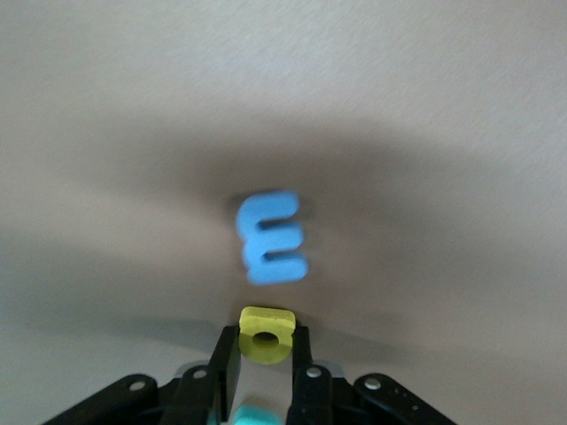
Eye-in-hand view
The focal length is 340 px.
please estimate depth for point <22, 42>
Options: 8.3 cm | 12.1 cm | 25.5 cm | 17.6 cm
12.1 cm
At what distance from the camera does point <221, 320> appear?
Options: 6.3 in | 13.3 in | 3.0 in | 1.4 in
6.3 in
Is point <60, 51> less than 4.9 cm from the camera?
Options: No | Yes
No
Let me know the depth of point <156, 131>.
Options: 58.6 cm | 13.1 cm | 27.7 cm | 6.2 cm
13.1 cm
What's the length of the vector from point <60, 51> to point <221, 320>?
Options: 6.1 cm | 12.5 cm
12.5 cm
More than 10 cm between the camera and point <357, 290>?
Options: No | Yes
Yes
